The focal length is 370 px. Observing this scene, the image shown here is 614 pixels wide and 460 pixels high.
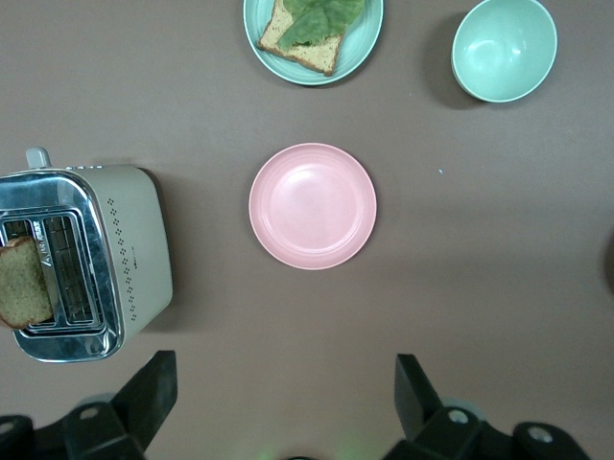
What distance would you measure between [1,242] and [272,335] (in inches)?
15.97

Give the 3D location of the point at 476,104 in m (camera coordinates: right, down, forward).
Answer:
(0.250, -0.194, 0.555)

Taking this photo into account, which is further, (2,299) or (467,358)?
(467,358)

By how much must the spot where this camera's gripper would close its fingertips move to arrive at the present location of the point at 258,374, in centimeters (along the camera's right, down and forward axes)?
(-8.2, 18.8, 49.8)

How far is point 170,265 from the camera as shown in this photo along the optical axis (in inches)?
24.68

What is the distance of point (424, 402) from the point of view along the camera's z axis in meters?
0.115

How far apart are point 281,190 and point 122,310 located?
284 millimetres

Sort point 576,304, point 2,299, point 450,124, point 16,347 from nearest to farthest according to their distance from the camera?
point 2,299, point 450,124, point 576,304, point 16,347

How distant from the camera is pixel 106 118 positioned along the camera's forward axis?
58.9 centimetres

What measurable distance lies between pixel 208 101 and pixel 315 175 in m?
0.202

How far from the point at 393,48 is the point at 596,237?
432 millimetres

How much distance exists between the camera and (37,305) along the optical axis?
469mm

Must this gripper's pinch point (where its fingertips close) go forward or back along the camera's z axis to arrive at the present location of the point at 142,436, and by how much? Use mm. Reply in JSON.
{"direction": "back", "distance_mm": 42}

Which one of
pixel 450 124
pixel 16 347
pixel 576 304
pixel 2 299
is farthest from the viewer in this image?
pixel 16 347

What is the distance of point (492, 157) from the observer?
22.34 inches

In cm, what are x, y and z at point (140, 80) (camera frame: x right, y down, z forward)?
(-26.4, -24.0, 57.5)

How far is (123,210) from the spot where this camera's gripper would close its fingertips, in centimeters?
41.4

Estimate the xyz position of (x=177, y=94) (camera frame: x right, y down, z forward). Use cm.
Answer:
(-20.7, -21.8, 57.6)

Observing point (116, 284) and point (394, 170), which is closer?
point (116, 284)

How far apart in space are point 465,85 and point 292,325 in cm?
45.9

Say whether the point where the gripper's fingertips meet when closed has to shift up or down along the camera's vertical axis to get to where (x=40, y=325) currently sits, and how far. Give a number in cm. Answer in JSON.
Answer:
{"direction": "down", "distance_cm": 5.8}

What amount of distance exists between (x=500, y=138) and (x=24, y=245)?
66.8 cm

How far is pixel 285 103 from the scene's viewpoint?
570 mm

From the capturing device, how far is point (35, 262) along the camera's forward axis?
46.4cm

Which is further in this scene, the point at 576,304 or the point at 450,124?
the point at 576,304

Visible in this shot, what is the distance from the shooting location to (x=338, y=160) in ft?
1.891

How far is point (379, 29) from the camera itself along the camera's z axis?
52.9cm
